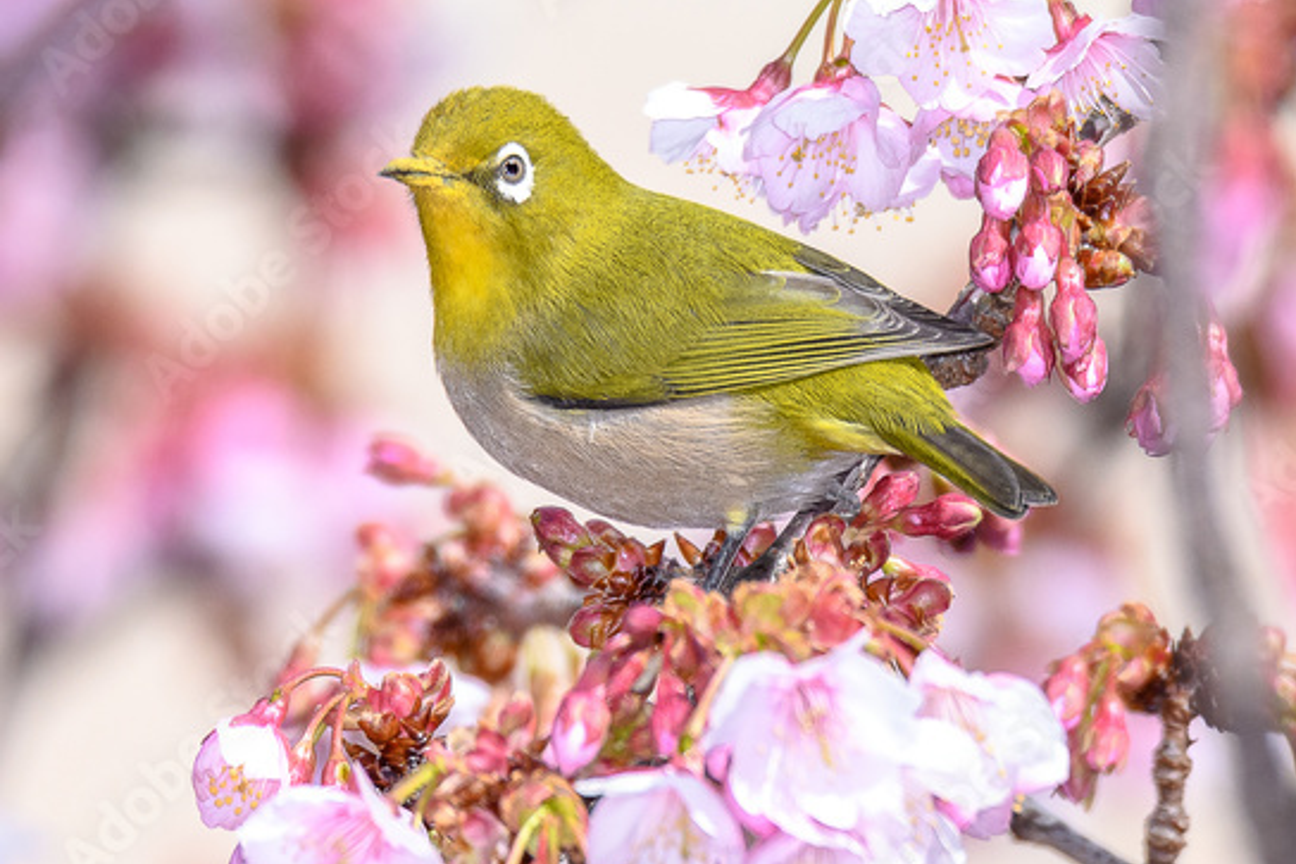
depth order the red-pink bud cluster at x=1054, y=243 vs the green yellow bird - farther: green yellow bird
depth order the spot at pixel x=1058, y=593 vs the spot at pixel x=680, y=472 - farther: spot at pixel x=1058, y=593
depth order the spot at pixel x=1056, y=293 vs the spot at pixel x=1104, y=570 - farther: spot at pixel x=1104, y=570
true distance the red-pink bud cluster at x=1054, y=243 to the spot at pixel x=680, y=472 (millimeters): 100
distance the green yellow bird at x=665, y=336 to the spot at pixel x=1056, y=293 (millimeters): 94
